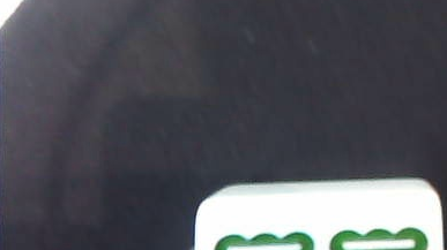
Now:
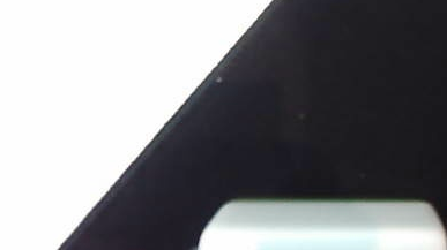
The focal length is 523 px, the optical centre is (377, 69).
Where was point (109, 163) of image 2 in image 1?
out of view
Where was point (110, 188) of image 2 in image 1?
out of view
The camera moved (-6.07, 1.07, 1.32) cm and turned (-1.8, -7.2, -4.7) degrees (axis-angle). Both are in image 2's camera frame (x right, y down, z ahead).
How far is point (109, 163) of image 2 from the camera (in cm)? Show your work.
In image 1: out of view, so can't triangulate
Depth by eye ≈ 12.9 cm
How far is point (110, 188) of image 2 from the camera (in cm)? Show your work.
In image 1: out of view, so can't triangulate
Depth by eye ≈ 12.7 cm
